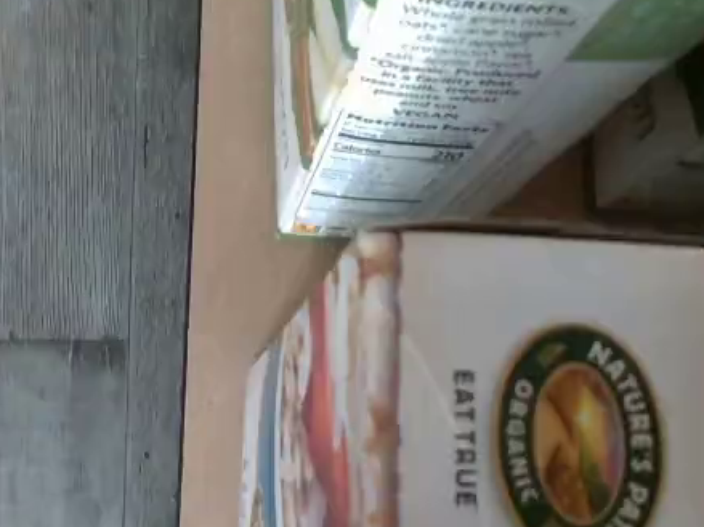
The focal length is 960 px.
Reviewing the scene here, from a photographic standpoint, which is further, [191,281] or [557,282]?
[191,281]

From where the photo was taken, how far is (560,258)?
0.125m

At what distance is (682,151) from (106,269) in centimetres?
23.0

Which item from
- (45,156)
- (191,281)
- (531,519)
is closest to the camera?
(531,519)

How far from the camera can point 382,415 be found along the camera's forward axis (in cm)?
11.8

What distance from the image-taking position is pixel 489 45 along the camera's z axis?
17.6 cm

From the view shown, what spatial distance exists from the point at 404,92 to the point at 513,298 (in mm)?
85

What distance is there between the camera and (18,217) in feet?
1.308

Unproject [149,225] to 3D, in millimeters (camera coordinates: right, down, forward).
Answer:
(-85, -16, 405)

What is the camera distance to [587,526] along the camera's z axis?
0.117 meters

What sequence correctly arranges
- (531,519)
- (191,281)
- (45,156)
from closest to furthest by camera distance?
(531,519) < (191,281) < (45,156)

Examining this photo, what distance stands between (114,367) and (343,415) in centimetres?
27.3

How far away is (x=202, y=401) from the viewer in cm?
31.7

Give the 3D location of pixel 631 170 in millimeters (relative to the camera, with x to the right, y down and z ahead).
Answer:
(89, -29, 315)

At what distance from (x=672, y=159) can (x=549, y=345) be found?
188 millimetres

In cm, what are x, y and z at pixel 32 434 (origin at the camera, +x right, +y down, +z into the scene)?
(-12.8, 6.9, 38.0)

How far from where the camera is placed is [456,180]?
0.861ft

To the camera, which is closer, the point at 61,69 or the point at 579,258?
the point at 579,258

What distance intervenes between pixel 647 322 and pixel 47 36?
0.354 metres

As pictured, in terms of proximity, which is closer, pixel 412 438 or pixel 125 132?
pixel 412 438

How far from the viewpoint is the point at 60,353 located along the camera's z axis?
389 millimetres

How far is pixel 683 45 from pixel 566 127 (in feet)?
0.144

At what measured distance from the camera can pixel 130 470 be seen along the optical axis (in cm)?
38.2
